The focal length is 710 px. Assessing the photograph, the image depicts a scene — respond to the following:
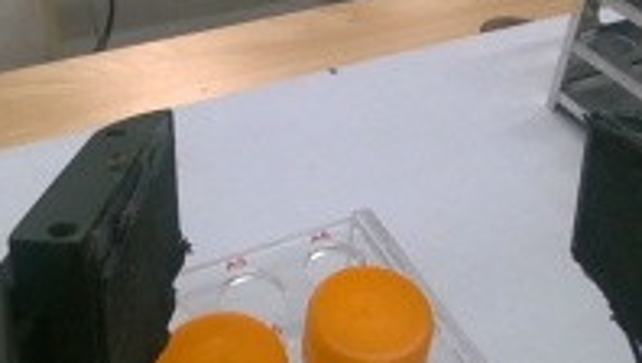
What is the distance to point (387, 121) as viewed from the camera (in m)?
0.356

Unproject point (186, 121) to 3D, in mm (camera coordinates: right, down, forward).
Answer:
(-67, -30, 349)

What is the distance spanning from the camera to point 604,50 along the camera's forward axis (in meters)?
0.330

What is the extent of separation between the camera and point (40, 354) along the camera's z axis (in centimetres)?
7.4

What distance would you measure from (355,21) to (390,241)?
1.001ft

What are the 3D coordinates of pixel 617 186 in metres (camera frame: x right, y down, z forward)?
(0.040, 0.001, 0.096)

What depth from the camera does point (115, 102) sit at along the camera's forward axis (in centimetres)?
39.4

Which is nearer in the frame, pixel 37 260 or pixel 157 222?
pixel 37 260

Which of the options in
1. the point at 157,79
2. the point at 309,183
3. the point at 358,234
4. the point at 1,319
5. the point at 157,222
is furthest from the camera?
the point at 157,79

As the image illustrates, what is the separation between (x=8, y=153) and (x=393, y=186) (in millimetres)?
180

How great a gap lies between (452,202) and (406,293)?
0.200 meters

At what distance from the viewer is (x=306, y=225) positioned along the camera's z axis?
0.299 metres

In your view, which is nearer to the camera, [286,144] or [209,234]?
[209,234]

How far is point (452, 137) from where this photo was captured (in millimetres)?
347

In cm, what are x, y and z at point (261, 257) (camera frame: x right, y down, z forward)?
(-1.6, 2.0, 19.1)

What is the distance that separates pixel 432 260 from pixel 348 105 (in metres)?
0.110

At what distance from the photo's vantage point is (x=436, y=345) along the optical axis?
0.172 metres

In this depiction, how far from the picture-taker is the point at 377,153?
0.337m

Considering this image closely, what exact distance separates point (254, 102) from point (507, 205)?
0.138 metres

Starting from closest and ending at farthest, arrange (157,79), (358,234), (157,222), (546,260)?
(157,222), (358,234), (546,260), (157,79)

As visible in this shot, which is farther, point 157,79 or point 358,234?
point 157,79

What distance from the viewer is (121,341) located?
0.259 feet

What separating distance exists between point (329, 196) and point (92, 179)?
0.767ft
